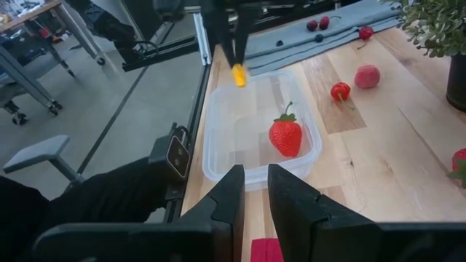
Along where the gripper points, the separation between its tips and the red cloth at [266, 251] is 0.054 meters.
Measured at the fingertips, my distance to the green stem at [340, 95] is 0.259 meters.
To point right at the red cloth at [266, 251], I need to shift 0.017 meters right and 0.107 meters down.
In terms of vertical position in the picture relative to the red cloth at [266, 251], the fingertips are further up.
